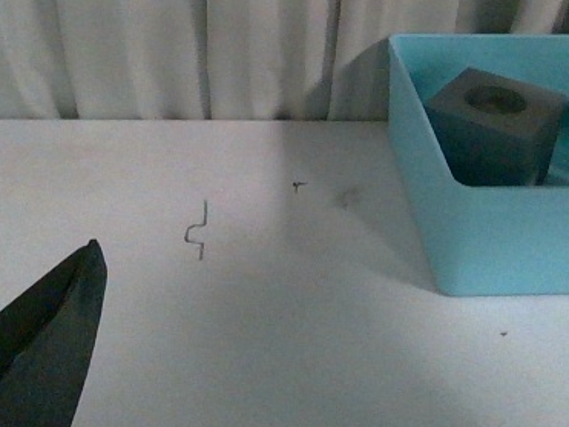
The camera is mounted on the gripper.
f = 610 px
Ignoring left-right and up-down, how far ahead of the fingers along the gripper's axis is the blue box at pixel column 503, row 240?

230 mm

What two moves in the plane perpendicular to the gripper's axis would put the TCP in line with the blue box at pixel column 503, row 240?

134 mm to the right and 197 mm down

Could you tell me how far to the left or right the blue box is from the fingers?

134 mm to the right

